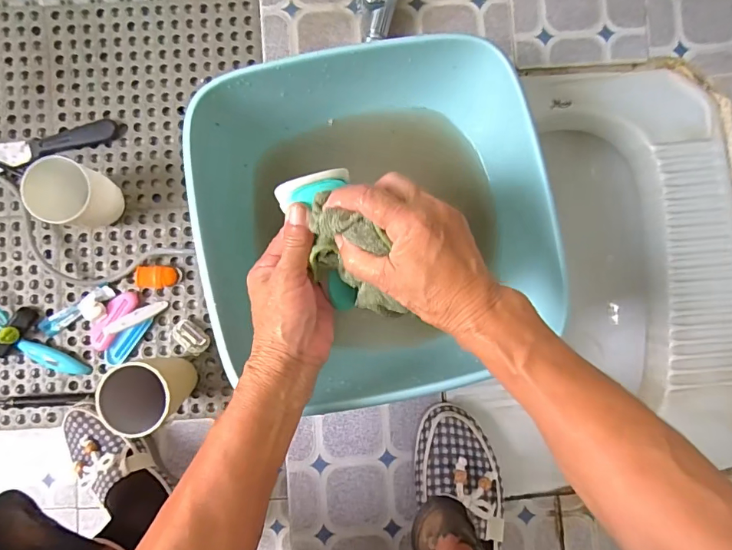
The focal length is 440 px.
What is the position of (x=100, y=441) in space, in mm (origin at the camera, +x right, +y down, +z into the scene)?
(-329, 206, 543)

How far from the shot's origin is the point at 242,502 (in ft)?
0.945

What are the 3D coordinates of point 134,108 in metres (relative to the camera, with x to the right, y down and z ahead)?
(-0.320, -0.230, 0.605)

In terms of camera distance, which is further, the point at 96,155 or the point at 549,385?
the point at 96,155

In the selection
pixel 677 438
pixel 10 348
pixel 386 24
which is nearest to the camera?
pixel 677 438

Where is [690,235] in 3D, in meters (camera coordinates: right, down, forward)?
(0.392, -0.048, 0.528)

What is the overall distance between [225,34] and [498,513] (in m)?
0.686

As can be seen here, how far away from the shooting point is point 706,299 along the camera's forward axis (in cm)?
51.8

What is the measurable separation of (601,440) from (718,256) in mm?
413

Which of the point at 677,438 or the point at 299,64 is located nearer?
the point at 677,438

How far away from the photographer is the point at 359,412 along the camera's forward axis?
1.618ft

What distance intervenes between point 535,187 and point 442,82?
0.146 meters

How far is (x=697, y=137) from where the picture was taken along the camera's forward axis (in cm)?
53.8

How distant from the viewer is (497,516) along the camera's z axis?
1.471 ft

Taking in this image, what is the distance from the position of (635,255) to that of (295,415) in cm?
48.9

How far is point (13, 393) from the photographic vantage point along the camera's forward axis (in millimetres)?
588

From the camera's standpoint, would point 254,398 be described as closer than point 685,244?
Yes

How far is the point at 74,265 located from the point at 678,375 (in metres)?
0.782

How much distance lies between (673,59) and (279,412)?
2.026 feet

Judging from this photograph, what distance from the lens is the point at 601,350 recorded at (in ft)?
2.015

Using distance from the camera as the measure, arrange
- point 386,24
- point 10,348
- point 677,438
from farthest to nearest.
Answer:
point 10,348 > point 386,24 > point 677,438

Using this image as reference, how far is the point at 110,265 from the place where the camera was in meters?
0.601

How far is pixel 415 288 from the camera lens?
29.8 cm
